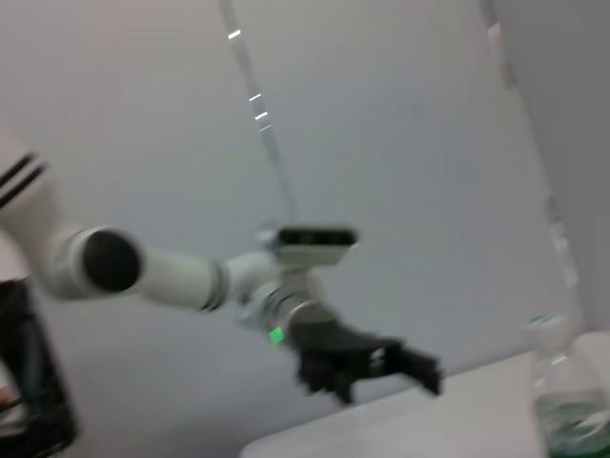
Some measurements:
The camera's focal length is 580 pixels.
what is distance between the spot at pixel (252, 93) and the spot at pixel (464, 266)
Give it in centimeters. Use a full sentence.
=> The Euclidean distance from the spot at pixel (252, 93) to the spot at pixel (464, 266) measures 43.3 cm.
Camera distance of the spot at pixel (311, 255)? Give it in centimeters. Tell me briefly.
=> The depth of the spot at pixel (311, 255) is 59.5 cm.
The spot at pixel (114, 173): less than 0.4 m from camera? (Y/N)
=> N
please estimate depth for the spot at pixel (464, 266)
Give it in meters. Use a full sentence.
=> The camera is separated from the spot at pixel (464, 266) by 0.932 m.
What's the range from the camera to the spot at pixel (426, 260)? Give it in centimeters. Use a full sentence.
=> The camera sees the spot at pixel (426, 260) at a depth of 92.5 cm.
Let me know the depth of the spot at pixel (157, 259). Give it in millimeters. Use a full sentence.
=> The distance between the lens and the spot at pixel (157, 259) is 544 mm.
